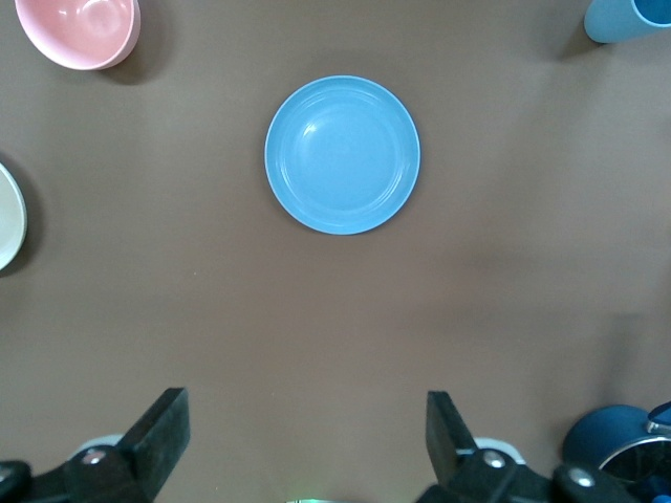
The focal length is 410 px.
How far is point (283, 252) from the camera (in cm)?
57.4
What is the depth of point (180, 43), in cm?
51.6
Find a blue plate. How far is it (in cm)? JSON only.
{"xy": [342, 154], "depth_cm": 53.7}
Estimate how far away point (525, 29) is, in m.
0.500
